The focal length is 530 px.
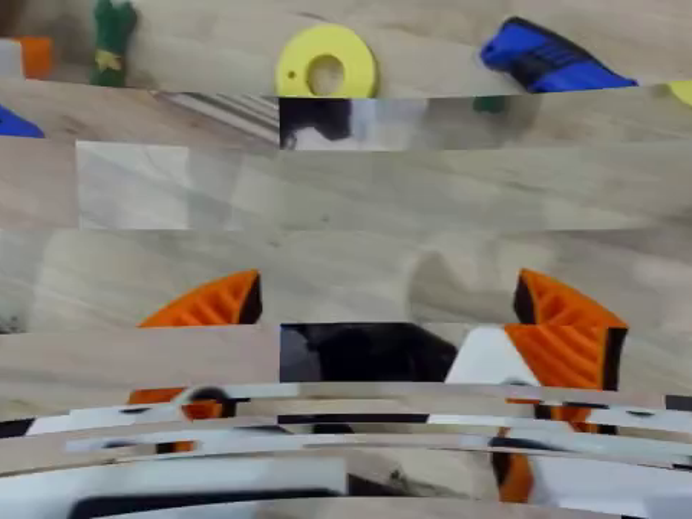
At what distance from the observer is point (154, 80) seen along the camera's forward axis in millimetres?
519

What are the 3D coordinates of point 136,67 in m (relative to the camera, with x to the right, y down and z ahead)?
(-0.205, -0.189, 0.525)

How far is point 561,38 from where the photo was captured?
1.350 feet

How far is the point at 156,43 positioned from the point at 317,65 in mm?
169

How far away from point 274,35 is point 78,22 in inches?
8.36

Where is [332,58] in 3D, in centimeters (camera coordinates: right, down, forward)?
(-1.2, -17.8, 46.3)

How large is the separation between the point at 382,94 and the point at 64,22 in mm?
342

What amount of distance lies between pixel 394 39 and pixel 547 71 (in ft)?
0.441

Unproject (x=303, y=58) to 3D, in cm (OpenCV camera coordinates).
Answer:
(-3.7, -17.7, 46.4)

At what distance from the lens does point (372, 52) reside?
1.516 ft

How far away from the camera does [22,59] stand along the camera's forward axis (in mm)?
555

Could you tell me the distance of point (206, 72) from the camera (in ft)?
1.658

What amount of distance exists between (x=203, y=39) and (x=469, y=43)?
24.9 centimetres

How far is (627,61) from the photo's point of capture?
1.342ft

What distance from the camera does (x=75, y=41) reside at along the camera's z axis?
541 millimetres

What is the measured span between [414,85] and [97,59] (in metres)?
0.305

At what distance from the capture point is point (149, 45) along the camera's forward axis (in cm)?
52.0

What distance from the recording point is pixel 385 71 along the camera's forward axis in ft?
1.511
